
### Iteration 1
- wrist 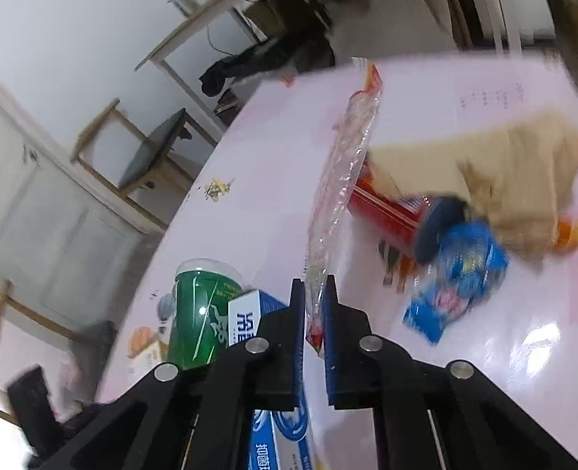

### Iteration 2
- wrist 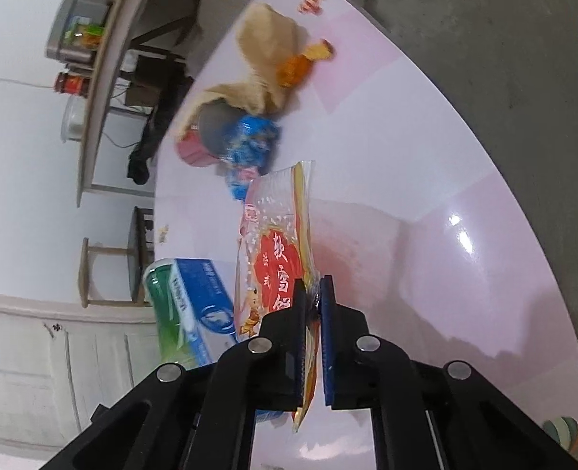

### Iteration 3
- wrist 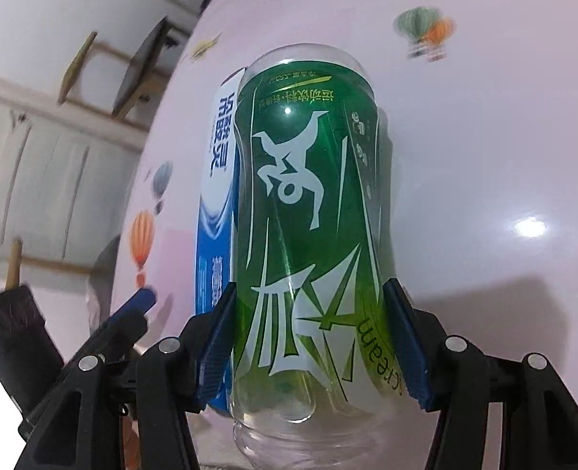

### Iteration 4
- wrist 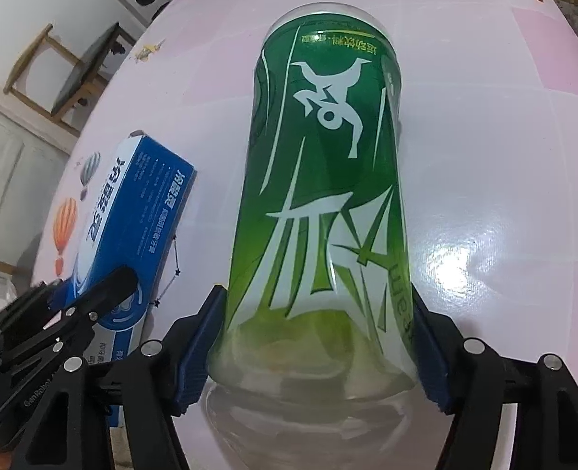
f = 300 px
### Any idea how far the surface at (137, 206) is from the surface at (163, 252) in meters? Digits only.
0.035

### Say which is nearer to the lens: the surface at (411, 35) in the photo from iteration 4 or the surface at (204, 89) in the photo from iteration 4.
surface at (411, 35) in the photo from iteration 4

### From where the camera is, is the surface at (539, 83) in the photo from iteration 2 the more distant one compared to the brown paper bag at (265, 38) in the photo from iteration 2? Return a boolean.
true

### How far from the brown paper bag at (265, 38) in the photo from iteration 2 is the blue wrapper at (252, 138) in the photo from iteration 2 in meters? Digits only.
0.092

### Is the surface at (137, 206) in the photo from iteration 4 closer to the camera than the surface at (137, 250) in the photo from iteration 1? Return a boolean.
true

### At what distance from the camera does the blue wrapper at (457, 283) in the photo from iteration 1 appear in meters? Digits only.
0.160

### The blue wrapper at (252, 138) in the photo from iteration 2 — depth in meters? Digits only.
0.240

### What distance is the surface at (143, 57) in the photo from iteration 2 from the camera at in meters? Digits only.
1.469

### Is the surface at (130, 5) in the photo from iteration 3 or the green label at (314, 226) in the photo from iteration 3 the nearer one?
green label at (314, 226) in the photo from iteration 3

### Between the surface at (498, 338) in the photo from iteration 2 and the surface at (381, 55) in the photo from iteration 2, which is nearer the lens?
surface at (498, 338) in the photo from iteration 2

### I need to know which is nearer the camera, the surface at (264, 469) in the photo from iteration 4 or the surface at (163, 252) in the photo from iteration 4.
surface at (264, 469) in the photo from iteration 4

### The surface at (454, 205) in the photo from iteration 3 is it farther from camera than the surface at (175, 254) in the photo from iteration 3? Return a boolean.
false

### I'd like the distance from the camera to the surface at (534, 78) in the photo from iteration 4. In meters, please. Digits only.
0.114

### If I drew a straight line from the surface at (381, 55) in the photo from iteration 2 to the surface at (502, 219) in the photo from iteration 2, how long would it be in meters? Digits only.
0.137

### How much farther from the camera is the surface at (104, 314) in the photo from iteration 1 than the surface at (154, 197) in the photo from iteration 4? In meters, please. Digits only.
1.316

